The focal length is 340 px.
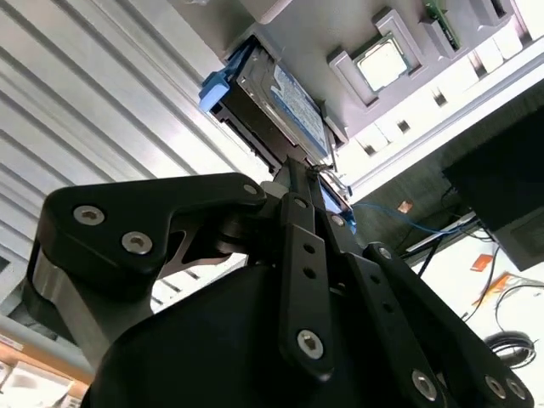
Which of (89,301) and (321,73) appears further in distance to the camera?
(321,73)

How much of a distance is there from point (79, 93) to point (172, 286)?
0.271 m

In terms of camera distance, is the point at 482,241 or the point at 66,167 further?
the point at 482,241

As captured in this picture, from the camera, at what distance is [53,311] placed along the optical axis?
82 millimetres

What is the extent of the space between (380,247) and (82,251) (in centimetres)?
9.3

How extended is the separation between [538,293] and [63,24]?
68.62 inches

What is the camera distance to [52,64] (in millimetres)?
311

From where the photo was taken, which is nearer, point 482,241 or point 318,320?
point 318,320

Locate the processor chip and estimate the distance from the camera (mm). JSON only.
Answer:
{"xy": [380, 64], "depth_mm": 281}

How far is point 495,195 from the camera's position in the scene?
39.49 inches

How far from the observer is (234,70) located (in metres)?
0.183

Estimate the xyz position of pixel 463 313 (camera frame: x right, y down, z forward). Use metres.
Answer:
(0.845, 0.487, 1.460)

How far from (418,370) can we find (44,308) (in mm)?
88

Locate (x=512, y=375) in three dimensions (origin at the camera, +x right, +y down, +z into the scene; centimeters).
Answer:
(6.1, 4.4, 8.4)

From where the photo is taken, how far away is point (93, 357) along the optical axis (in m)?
0.068

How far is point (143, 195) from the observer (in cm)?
8.7

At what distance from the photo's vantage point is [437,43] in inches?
10.68

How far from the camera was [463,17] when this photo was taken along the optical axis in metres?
0.270
